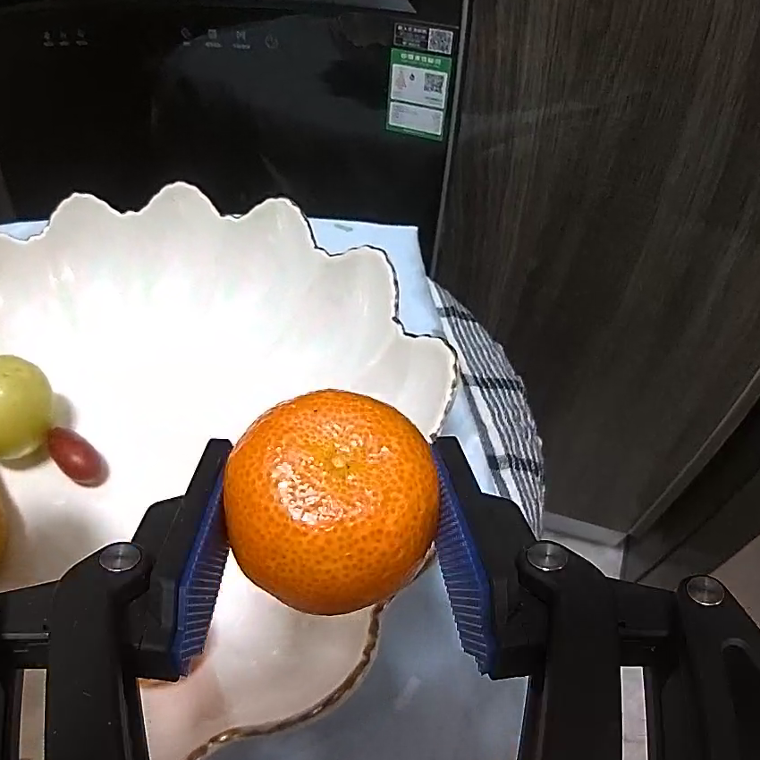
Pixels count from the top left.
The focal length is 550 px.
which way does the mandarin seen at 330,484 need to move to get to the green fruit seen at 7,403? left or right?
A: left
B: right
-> A
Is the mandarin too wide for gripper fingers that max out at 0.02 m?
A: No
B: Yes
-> B
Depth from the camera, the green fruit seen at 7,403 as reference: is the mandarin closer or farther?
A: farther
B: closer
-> B
